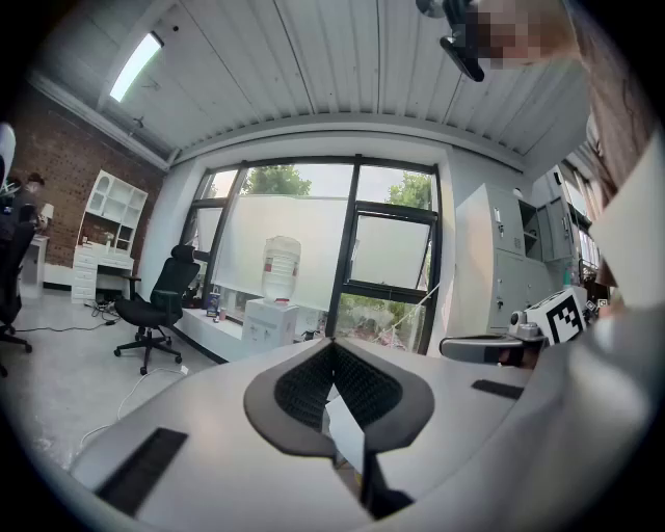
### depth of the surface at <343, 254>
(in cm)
148.8

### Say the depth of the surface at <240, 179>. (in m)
1.947

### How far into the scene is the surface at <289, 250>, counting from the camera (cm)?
106.8

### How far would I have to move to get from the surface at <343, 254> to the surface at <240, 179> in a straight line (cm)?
188.8

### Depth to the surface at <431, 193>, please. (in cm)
154.1

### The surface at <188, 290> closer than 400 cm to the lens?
Yes

